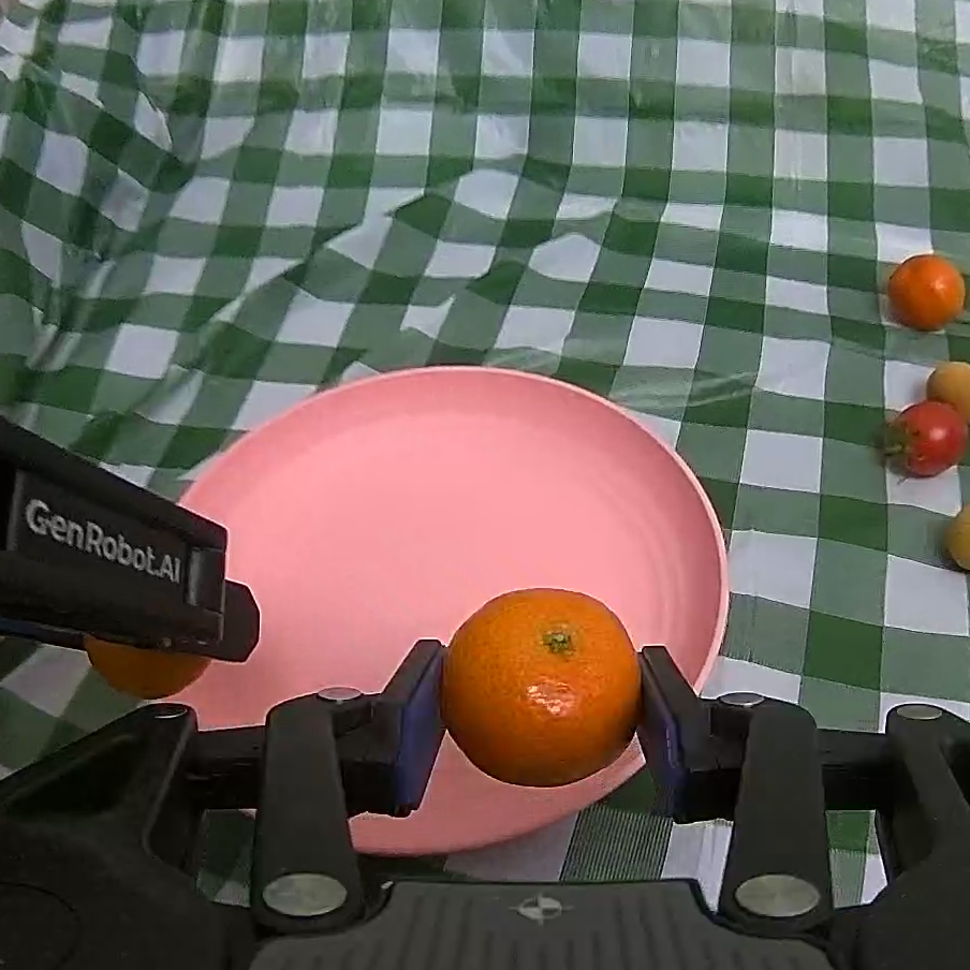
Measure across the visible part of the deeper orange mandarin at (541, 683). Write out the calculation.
Physical size ≈ 3.3 cm
Opposite edges: (541, 589), (541, 788)
Size in the image = 788 - 589 = 199 px
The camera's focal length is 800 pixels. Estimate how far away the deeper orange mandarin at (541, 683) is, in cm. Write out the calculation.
Distance from the camera = focal length × physical size / size in the image = 800 × 3.3 / 199 = 13.3 cm
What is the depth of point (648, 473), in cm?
29.0
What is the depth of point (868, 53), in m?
0.420
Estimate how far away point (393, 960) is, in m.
0.049
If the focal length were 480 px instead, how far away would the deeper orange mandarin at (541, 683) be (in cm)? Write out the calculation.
Distance from the camera = focal length × physical size / size in the image = 480 × 3.3 / 199 = 8.0 cm
